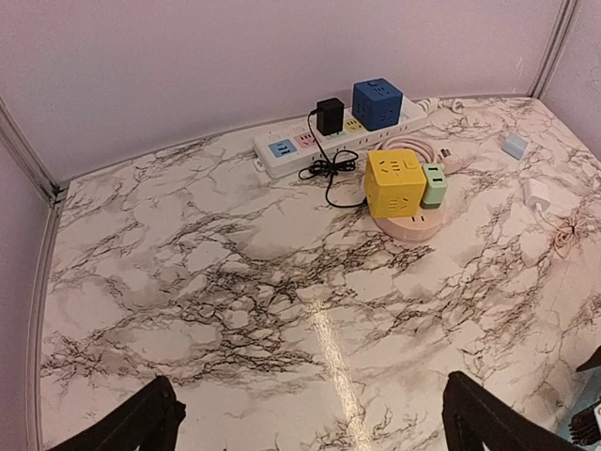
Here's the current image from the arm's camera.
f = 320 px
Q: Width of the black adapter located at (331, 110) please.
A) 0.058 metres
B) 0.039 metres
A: B
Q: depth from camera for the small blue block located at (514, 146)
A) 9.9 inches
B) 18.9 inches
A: B
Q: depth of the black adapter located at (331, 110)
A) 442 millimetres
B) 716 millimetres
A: A
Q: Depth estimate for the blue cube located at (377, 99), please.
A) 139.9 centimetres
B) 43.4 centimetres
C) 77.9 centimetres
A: B
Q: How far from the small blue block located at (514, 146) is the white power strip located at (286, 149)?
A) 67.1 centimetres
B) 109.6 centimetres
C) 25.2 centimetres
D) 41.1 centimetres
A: D
